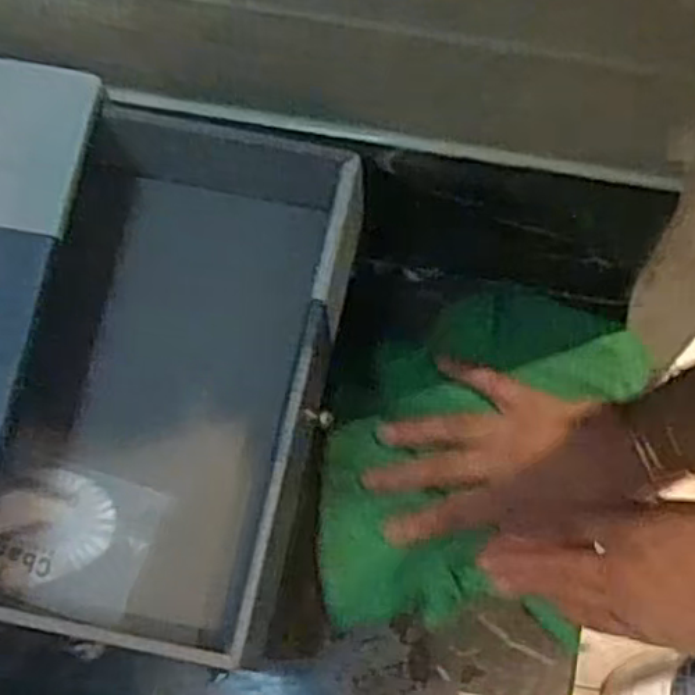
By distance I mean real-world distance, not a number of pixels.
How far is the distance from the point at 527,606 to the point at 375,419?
13.2 cm

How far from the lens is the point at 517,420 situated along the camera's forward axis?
1.553ft

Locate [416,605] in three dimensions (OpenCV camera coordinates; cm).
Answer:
(3.7, 13.9, 46.2)

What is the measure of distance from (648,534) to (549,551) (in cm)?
6.1

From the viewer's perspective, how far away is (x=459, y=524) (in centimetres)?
46.3

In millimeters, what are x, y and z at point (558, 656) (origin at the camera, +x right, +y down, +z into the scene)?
(113, 166, 453)

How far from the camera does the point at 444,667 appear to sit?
1.484 ft

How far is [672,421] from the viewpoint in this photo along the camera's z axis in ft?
1.44

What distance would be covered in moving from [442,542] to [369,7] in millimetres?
251

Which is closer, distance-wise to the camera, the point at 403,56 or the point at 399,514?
the point at 403,56

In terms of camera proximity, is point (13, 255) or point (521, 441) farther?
point (521, 441)

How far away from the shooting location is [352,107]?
17.44 inches

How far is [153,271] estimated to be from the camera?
46.3 centimetres

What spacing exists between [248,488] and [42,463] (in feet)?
0.32

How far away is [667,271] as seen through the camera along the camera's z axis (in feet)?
1.65

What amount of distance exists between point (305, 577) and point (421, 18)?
271mm

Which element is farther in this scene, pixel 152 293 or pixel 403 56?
pixel 152 293

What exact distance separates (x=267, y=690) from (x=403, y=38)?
31.8 centimetres

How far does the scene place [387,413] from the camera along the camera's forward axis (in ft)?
1.63

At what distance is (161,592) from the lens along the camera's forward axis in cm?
40.0

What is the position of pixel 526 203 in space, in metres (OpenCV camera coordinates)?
(0.091, -0.069, 0.466)
